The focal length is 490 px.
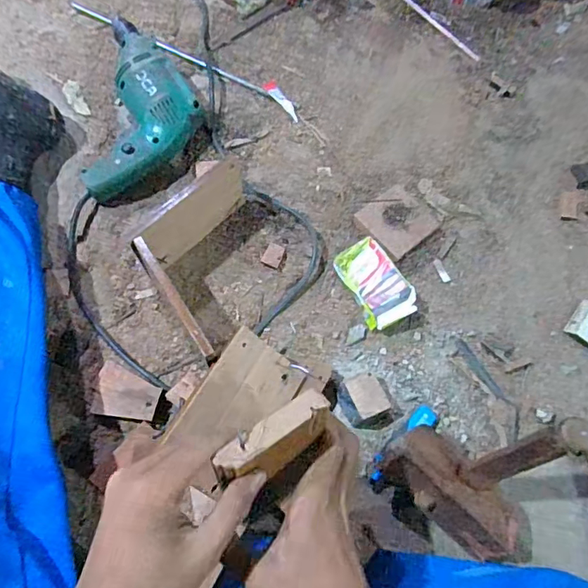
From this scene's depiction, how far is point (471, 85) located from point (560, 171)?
0.602 feet

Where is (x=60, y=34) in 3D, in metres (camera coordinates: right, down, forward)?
(-0.343, -0.381, 0.753)

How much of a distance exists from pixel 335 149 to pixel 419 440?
0.400 metres

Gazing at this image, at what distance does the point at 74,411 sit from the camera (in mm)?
521

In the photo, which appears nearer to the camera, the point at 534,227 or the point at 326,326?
the point at 326,326

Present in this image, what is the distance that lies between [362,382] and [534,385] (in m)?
0.206

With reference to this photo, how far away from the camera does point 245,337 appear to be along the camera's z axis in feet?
1.570

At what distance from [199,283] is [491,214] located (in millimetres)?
385

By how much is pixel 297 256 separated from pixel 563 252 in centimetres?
34.2

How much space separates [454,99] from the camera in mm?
724

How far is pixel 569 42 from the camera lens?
80.6cm

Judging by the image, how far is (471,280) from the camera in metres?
0.602

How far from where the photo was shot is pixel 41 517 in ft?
1.316

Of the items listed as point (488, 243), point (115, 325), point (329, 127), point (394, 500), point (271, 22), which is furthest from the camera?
point (271, 22)

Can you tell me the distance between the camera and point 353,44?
30.29 inches

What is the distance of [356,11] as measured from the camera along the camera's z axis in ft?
2.648

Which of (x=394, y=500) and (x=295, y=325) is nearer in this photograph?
(x=394, y=500)

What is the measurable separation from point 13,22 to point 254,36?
362 millimetres

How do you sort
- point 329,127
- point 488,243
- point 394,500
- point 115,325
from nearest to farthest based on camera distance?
1. point 394,500
2. point 115,325
3. point 488,243
4. point 329,127

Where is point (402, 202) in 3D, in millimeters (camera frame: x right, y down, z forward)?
(137, -115, 624)

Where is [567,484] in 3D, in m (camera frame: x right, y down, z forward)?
(0.291, 0.204, 0.512)

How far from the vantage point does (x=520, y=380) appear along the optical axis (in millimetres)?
550

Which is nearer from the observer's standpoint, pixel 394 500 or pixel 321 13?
pixel 394 500
